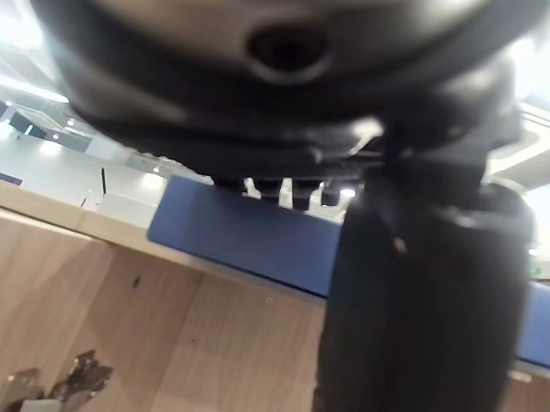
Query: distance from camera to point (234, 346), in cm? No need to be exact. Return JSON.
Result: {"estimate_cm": 42}
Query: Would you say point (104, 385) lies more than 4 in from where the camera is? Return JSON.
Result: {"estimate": true}
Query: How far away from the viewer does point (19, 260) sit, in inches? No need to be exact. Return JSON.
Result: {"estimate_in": 5}
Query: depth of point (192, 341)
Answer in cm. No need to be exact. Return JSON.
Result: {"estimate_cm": 41}
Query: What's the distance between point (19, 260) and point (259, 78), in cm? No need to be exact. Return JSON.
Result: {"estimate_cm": 16}
